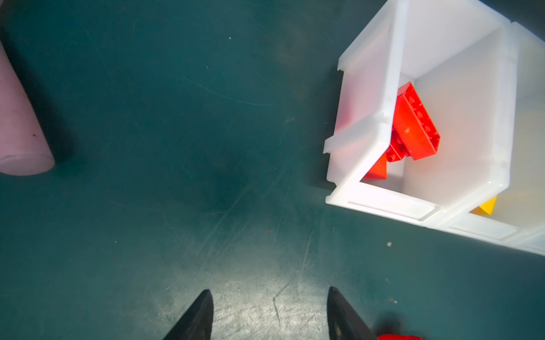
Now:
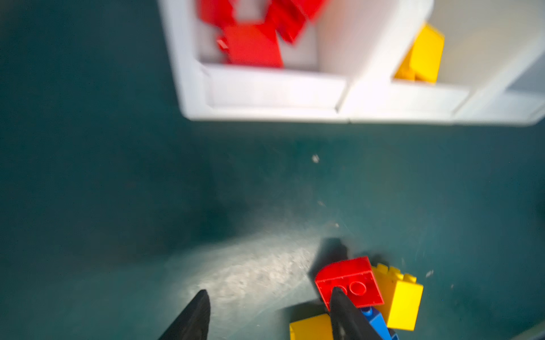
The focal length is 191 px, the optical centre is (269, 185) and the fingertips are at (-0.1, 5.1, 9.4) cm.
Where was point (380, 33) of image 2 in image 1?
[469, 190]
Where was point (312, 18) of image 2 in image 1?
[416, 160]
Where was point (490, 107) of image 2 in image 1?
[531, 243]
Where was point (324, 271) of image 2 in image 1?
[382, 339]
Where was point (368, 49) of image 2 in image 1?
[456, 194]
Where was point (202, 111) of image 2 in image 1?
[340, 203]
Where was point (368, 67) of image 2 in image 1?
[454, 205]
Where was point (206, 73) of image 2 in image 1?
[357, 186]
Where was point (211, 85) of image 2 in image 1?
[355, 192]
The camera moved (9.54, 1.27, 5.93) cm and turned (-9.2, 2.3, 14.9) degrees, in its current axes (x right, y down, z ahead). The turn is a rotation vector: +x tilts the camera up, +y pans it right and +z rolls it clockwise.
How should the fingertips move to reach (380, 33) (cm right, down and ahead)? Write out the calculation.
Same point in image 1: (469, 190)
Lens distortion: small, but non-square pixels can throw off triangulation
Depth ≈ 10.6 cm
Right of the camera ≈ 6.2 cm
Down from the camera ≈ -7.9 cm
Offset = (right, down, depth) - fingertips = (6.2, -7.9, 10.6) - (-0.1, 5.1, 9.4) = (6.3, -13.0, 1.2) cm
If I closed now, would that point be between the fingertips? no
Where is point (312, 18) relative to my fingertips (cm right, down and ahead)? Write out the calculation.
Same point in image 1: (416, 160)
Lens distortion: small
With the camera's turn undone = (416, 160) rotated by (9.2, -2.3, -14.9) degrees = (396, 92)
Shift in x = 396 - 312 = 84 px
Pixels from centre = 396 - 269 = 127 px
Depth = (focal length × move right - pixels from centre × move ahead) / shift = (191 × 9.54 - 127 × 5.93) / 84 = (1822.14 - 753.11) / 84 = 1069.03 / 84 = 12.7 cm
Right of the camera ≈ 2.9 cm
Down from the camera ≈ -10.4 cm
Offset = (right, down, depth) - fingertips = (2.9, -10.4, 12.7) - (-0.1, 5.1, 9.4) = (3.0, -15.5, 3.3) cm
If I closed now, would that point be between the fingertips? no
